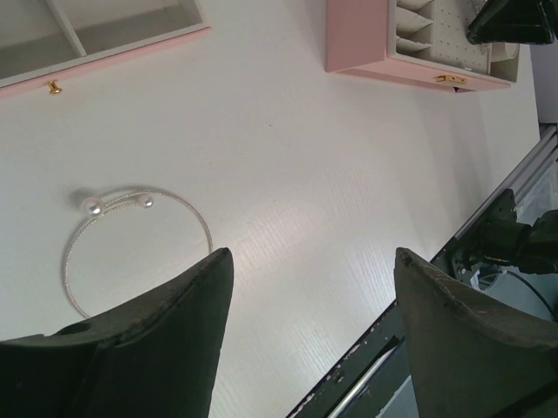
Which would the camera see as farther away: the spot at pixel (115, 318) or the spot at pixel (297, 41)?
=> The spot at pixel (297, 41)
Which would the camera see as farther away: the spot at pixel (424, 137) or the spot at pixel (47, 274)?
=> The spot at pixel (424, 137)
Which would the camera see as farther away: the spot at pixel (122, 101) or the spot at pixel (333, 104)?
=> The spot at pixel (333, 104)
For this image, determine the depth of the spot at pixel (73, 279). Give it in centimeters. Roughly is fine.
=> 28 cm
